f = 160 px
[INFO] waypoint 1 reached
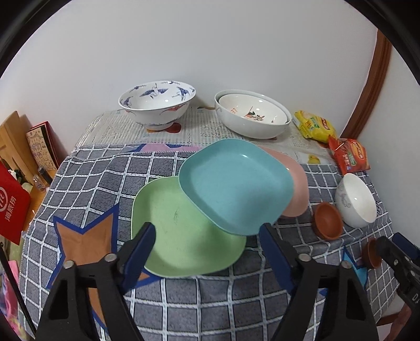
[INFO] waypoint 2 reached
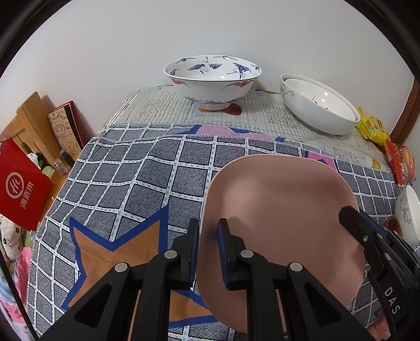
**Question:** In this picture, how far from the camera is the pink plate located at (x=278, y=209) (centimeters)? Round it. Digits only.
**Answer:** 14

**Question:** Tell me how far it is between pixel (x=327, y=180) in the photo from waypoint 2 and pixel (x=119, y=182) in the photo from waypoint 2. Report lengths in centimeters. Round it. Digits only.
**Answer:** 24

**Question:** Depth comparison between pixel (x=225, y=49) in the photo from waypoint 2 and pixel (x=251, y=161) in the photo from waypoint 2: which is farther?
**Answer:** pixel (x=225, y=49) in the photo from waypoint 2

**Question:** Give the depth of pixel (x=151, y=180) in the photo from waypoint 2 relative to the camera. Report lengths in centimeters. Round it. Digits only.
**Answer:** 18

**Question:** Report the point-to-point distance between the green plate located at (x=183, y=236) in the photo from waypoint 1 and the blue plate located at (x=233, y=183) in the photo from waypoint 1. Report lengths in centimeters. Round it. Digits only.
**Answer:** 10

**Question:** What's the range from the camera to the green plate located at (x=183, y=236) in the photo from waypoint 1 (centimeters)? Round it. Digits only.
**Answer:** 21

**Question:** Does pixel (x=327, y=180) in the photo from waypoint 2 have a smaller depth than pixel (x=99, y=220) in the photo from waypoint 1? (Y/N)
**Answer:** Y.

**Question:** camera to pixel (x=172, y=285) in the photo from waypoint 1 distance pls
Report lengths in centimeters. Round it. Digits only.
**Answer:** 16

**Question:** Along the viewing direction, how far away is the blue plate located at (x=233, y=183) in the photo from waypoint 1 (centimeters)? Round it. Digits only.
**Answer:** 23

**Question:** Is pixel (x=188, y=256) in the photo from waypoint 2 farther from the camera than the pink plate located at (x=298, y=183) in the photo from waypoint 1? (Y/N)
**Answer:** N.

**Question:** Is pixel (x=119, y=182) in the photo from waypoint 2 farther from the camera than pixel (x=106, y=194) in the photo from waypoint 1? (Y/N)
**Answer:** N.

